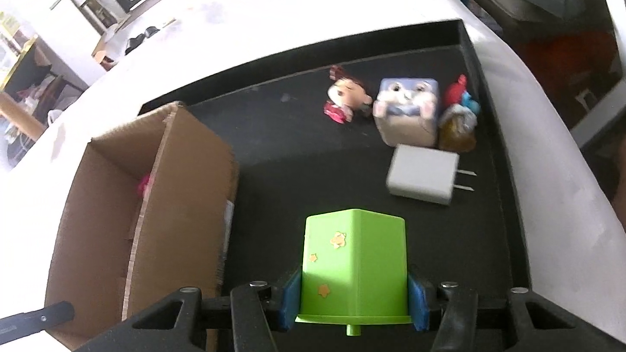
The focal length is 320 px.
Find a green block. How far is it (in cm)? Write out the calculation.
Location: (354, 258)
Edges: (300, 272), (406, 265)
Apparent span = √((406 - 300)² + (272 - 265)²) = 106 px
Actual span ≈ 4.2 cm
Depth = focal length · actual span / apparent span = 320 · 4.2 / 106 = 12.7 cm
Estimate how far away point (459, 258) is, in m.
0.201
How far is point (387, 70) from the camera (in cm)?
27.8
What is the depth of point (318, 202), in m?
0.242
